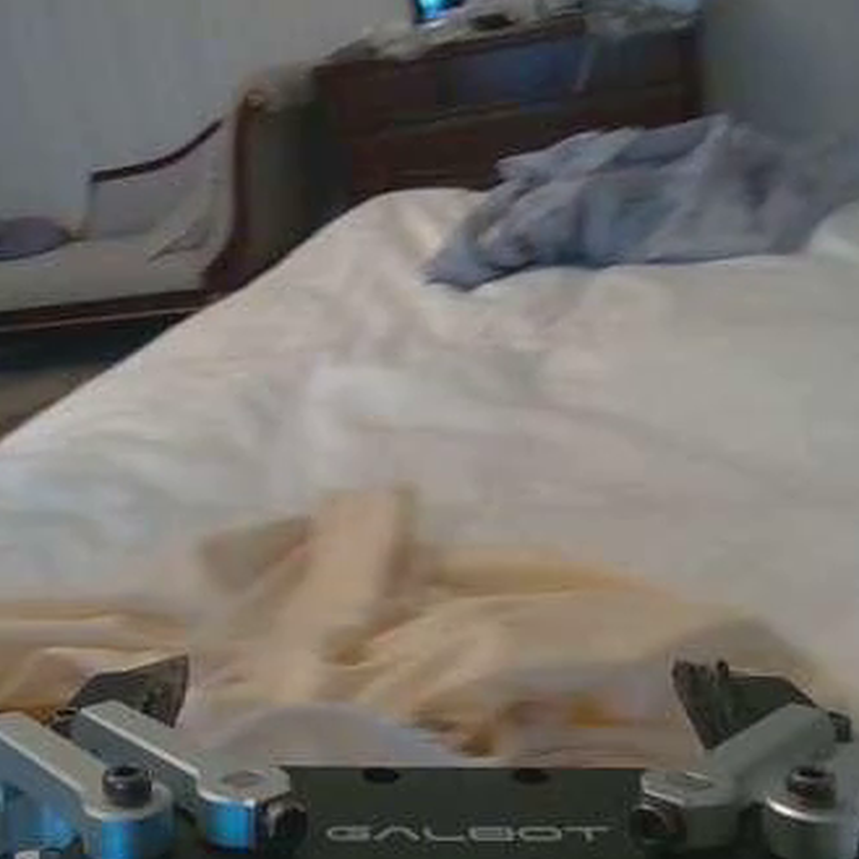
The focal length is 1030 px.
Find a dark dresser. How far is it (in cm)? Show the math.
Location: (432, 121)
Edge pixels: (331, 129), (701, 77)
Size in pixels = √((701 - 331)² + (129 - 77)²) = 374 px
Physical size ≈ 113.0 cm
Distance = focal length · physical size / size in pixels = 1030 · 113.0 / 374 = 311.2 cm
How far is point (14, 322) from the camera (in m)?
3.637
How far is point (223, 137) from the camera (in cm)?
314.0
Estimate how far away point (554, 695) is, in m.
0.323
